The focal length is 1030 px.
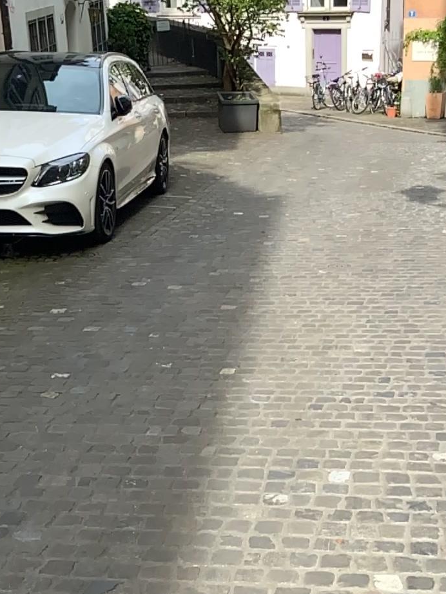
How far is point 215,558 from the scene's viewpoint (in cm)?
309

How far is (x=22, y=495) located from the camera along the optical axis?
3.55m

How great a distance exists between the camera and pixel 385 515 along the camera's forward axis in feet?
10.9

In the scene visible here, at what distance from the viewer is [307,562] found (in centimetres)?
304

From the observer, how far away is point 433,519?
129 inches

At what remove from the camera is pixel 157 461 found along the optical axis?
12.4ft

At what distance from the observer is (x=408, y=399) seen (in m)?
4.31
